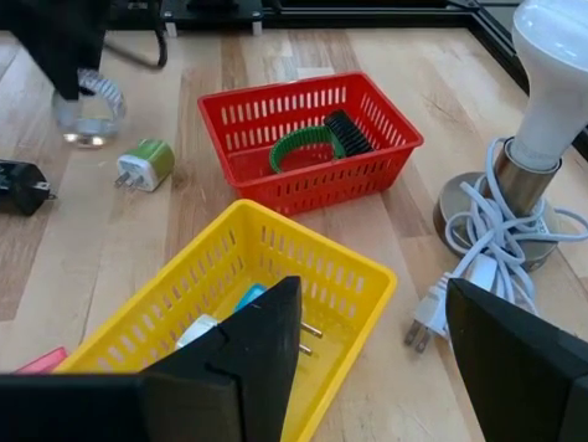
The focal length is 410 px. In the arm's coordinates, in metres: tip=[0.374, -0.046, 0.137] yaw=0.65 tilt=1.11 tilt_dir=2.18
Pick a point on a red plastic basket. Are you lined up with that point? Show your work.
Red plastic basket: at (252, 116)
Spot straight below the gripper: below the picture
Gap right in the picture ≈ -0.077 m
Gap up in the picture ≈ 0.249 m
Picture right, in the arm's axes = (cos(yaw), sin(yaw)) = (cos(0.65), sin(0.65)) = (0.796, 0.605)
Picture up, in the arm's axes = (-sin(yaw), cos(yaw)) = (-0.605, 0.796)
Move = gap right * picture right + gap up * picture up = -0.077 * (0.796, 0.605) + 0.249 * (-0.605, 0.796) = (-0.212, 0.152) m
Goal = tip + move = (0.374, -0.046) + (-0.212, 0.152) = (0.162, 0.106) m
Distance to move = sqrt((-0.212)^2 + 0.152^2) = 0.261 m
Lined up (within 0.02 m)? 0.261 >= 0.02, so no
